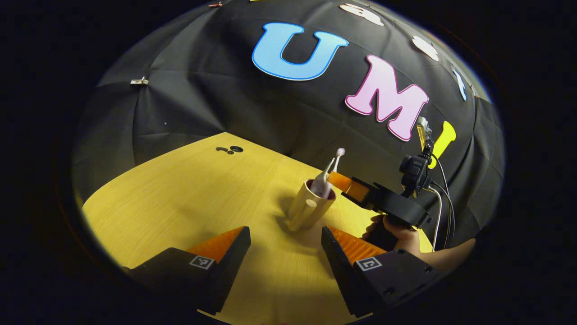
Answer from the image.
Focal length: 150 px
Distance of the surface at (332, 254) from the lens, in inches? 3.9 inches from the camera.
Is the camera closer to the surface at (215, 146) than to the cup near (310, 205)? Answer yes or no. no
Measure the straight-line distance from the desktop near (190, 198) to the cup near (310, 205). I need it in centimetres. approx 23.0 centimetres
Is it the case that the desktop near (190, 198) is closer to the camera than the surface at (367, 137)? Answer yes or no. yes
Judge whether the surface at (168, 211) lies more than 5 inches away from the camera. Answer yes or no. yes
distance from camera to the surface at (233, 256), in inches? Somewhere near 3.4 inches.
